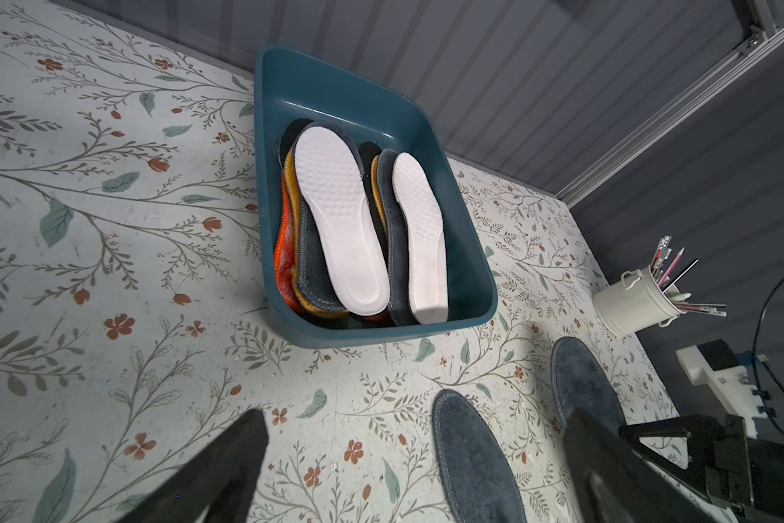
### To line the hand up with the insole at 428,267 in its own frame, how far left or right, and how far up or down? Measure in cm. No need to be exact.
2 cm to the right and 8 cm down

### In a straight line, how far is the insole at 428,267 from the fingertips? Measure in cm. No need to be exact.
roughly 25 cm

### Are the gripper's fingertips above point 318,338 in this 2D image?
no

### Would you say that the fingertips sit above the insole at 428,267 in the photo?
no

